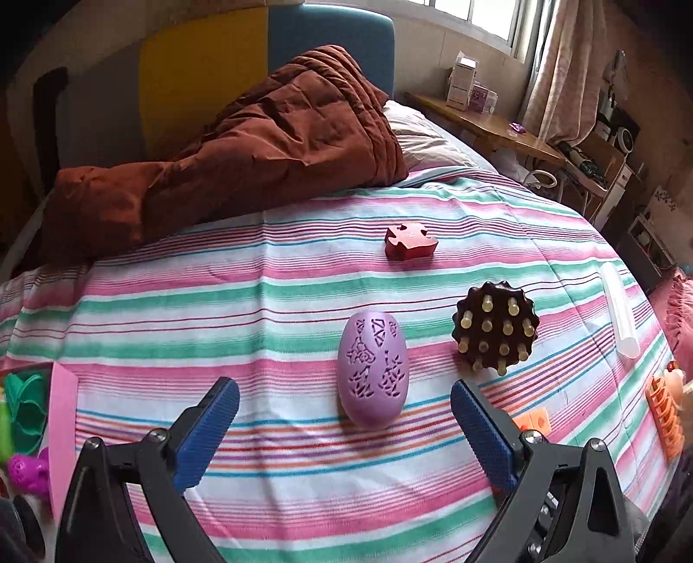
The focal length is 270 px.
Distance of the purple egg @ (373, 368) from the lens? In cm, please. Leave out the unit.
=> 14.1
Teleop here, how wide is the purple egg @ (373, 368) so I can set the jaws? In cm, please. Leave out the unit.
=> 4.2
